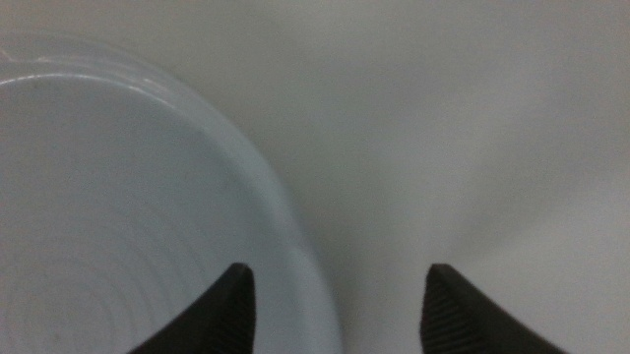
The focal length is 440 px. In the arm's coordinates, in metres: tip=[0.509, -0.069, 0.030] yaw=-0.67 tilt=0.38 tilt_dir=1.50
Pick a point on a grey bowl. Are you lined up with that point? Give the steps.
Grey bowl: pixel (117, 216)
Spot straight below the gripper: (355, 266)
Error right in the picture ≈ -0.087 m
Error up in the picture ≈ 0.014 m
Picture right, in the arm's axes = (cos(yaw), sin(yaw)) = (cos(-0.67), sin(-0.67)) = (0.784, -0.621)
Picture up, in the arm's axes = (-sin(yaw), cos(yaw)) = (0.621, 0.784)
Move = error right × picture right + error up × picture up = -0.087 × (0.784, -0.621) + 0.014 × (0.621, 0.784) = (-0.060, 0.065) m
Target = tip + move = (0.509, -0.069) + (-0.060, 0.065) = (0.449, -0.004) m
Length of the move = √((-0.060)² + 0.065²) = 0.088 m
Lined up (within 0.02 m)? 0.088 ≥ 0.02, so no
